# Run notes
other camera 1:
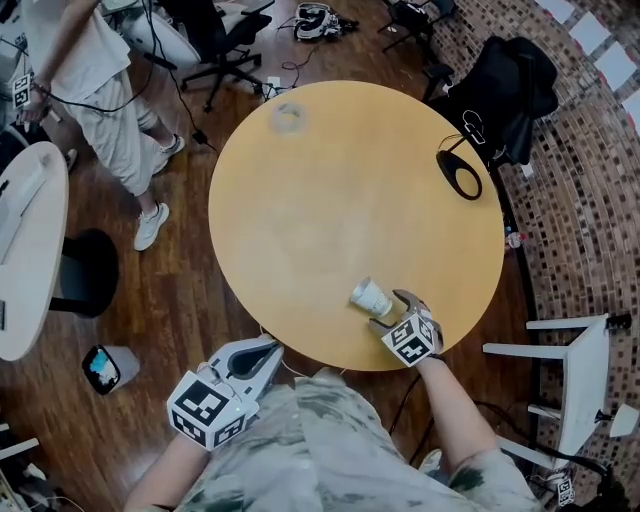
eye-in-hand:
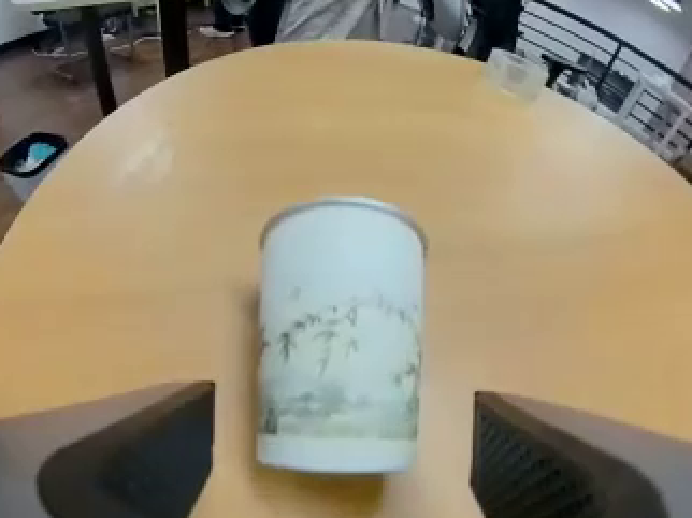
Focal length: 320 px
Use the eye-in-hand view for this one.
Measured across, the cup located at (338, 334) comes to 59 mm.
